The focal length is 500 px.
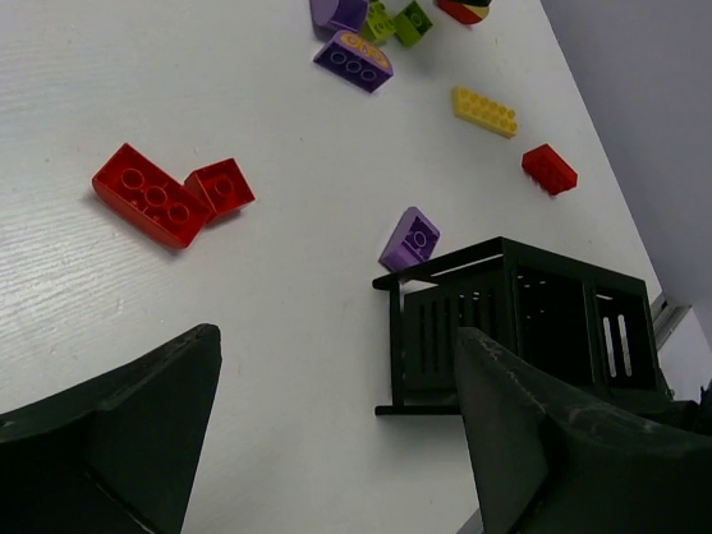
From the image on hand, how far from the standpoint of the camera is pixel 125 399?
0.294 ft

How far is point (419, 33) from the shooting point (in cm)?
50.9

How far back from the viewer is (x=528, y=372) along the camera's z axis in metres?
0.105

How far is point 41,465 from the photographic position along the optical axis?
0.066 meters

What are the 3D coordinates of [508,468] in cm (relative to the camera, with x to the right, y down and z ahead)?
(3.0, 4.0, 9.7)

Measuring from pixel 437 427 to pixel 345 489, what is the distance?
0.103 metres

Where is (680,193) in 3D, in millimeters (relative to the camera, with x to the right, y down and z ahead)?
(482, -109, 743)

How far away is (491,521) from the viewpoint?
0.108 meters

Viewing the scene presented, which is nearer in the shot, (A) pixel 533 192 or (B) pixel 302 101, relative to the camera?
(B) pixel 302 101

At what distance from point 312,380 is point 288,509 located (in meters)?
0.086

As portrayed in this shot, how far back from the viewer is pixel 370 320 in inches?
15.76

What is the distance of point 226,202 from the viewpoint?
0.331 meters

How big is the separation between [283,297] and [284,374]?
0.055m

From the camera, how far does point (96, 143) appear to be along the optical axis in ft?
1.005

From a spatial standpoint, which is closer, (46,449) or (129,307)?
(46,449)

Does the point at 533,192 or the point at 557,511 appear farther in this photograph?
the point at 533,192

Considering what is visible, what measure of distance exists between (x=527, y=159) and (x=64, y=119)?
47.3 cm

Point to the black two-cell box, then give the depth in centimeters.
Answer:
[517, 314], 30.1 centimeters

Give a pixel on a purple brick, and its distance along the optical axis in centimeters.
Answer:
(410,238), 42.5 centimeters
